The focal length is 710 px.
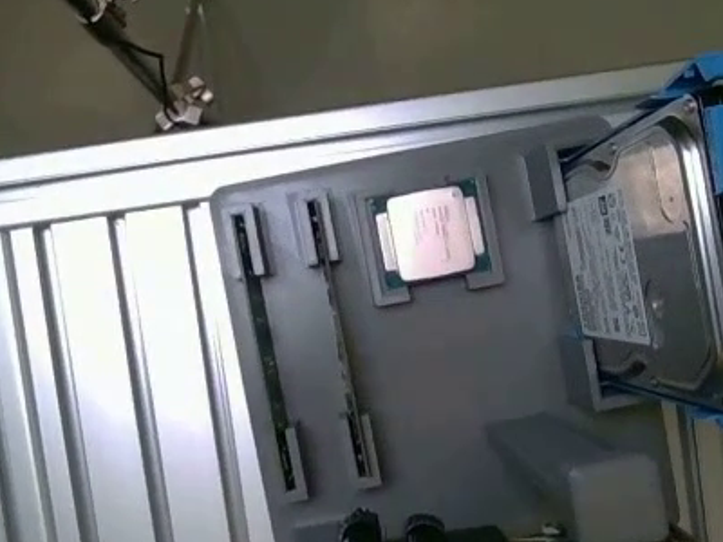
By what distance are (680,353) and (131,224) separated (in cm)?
26.5

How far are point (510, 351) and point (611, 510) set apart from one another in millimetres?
142

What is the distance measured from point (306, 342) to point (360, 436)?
0.180ft

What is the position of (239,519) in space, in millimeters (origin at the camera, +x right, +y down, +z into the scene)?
(-64, 130, 362)

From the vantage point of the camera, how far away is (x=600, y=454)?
237 mm

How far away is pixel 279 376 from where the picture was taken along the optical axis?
1.154 feet

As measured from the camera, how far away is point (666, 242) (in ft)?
0.79

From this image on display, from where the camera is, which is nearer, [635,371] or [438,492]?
[635,371]

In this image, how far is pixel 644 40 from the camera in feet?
4.19

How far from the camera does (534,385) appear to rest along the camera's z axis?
0.36m

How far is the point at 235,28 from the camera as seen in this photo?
1242 mm

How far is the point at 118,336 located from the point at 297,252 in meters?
0.10

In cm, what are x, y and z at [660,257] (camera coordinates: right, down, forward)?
(10.1, -0.4, 24.7)

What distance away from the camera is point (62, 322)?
364mm

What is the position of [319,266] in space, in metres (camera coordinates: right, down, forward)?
(-0.021, -0.002, 0.346)

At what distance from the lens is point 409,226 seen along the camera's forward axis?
13.65 inches

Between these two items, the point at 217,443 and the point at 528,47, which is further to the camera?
the point at 528,47

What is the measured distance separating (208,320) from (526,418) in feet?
0.56

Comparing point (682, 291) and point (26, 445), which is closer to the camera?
point (682, 291)

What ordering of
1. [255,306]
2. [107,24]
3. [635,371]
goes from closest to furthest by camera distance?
[635,371]
[255,306]
[107,24]

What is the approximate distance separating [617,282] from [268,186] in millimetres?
171

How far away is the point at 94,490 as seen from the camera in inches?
14.12

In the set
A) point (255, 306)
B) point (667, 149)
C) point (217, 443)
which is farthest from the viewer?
point (217, 443)
